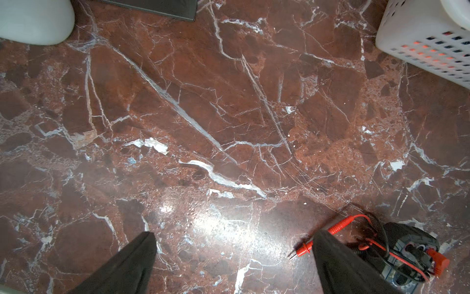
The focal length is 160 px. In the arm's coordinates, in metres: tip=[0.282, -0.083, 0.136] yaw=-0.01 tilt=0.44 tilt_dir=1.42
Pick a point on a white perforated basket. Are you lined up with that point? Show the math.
White perforated basket: at (420, 35)
Where the gripper would land: (227, 183)
Gap right in the picture ≈ 0.192 m
Gap up in the picture ≈ 0.152 m
Picture right, in the arm's axes = (cos(yaw), sin(yaw)) = (cos(-0.01), sin(-0.01)) = (1.000, -0.010)
Picture up, in the arm's axes = (-sin(yaw), cos(yaw)) = (0.010, 1.000)
Move = gap right · picture right + gap up · picture up = 0.192 · (1.000, -0.010) + 0.152 · (0.010, 1.000) = (0.194, 0.150) m
Goal = tip + move = (0.282, -0.083) + (0.194, 0.150) = (0.476, 0.067) m
Distance to move = √(0.194² + 0.150²) = 0.245 m
Lined up (within 0.02 m)? 0.245 ≥ 0.02, so no
